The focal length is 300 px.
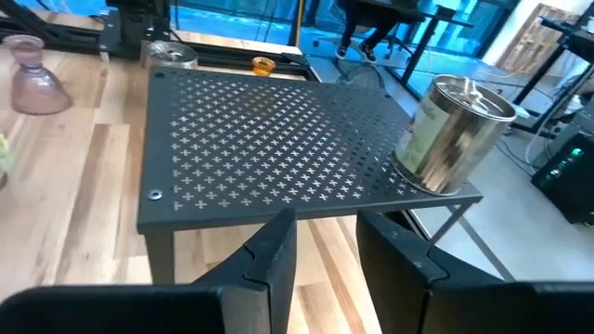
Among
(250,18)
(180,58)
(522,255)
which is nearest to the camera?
(180,58)

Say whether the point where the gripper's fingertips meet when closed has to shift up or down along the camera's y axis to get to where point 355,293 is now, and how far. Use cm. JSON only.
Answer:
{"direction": "down", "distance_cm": 12.6}

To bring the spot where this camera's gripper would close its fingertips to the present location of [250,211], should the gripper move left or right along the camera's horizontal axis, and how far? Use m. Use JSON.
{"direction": "left", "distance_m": 0.048}

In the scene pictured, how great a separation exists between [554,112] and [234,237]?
3.657 metres

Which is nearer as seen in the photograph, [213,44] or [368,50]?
[213,44]

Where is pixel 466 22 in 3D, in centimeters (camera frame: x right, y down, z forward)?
(162.6, -144.3, 295.4)

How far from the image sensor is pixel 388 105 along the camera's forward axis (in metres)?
0.418

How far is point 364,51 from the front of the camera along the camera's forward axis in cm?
327.0

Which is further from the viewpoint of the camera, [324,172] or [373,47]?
[373,47]

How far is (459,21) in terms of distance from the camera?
9.475ft

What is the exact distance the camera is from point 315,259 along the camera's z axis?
36.5cm

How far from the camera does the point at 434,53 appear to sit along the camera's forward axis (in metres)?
4.112

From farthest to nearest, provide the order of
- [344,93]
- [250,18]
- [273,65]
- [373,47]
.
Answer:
1. [250,18]
2. [373,47]
3. [273,65]
4. [344,93]

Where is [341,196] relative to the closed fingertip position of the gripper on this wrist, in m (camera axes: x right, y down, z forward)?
(0.022, 0.005, 0.145)

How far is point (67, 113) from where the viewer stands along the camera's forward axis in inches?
17.17

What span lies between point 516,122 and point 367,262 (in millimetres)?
3654

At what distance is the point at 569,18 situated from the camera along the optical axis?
3.484 meters

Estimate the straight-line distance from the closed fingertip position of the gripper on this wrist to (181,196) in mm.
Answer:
139

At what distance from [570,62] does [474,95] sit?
441.9 cm

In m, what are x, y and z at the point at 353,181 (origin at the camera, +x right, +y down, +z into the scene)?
(0.046, 0.012, 0.273)

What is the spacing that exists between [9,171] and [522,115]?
373.1 centimetres

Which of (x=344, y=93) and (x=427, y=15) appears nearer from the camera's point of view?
(x=344, y=93)

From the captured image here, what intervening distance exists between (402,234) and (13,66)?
2.160 feet

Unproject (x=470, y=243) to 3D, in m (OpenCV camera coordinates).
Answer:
(0.953, 0.429, 1.697)

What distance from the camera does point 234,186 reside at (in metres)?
0.232

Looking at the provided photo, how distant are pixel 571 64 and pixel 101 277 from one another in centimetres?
467.4

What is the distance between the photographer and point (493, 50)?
412.6 centimetres
